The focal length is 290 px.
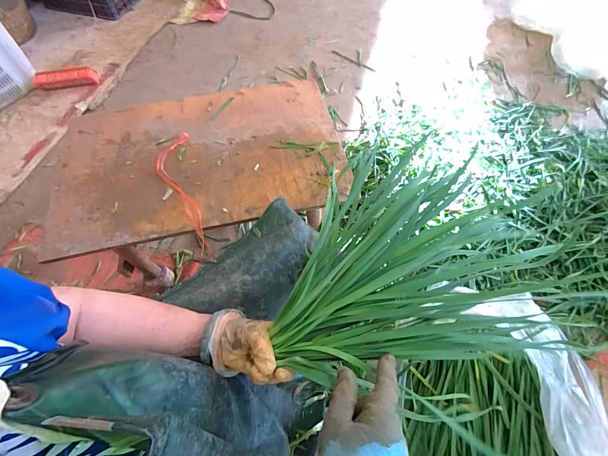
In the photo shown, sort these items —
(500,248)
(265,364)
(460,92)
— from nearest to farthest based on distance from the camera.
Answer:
(265,364), (500,248), (460,92)

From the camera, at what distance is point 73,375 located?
0.237 meters

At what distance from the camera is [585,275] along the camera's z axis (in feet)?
2.655

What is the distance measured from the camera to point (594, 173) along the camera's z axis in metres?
0.960

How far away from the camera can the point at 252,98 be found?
739mm

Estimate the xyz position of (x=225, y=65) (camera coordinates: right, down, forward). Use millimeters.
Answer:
(-362, -752, 1340)

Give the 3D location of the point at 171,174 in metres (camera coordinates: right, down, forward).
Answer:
(-0.283, -0.115, 0.621)

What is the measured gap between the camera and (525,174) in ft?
3.217

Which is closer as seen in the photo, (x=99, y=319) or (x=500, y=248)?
(x=99, y=319)

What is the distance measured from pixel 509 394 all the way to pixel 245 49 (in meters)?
1.604

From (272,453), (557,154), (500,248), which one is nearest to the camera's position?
(272,453)

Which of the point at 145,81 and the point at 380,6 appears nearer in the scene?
the point at 145,81

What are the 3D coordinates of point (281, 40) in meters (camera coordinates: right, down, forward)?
(-0.113, -0.924, 1.428)

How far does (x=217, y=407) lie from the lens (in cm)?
34.1

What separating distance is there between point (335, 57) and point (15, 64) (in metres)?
1.349

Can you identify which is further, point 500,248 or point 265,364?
point 500,248

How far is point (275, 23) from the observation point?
148.1 centimetres

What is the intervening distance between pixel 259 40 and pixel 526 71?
1.258 meters

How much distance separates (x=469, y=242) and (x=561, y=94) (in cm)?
95.0

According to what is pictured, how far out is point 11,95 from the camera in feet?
3.981

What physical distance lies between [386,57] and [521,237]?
101.2 cm

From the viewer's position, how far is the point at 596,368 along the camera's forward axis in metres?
0.733

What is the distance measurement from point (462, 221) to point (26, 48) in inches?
82.25
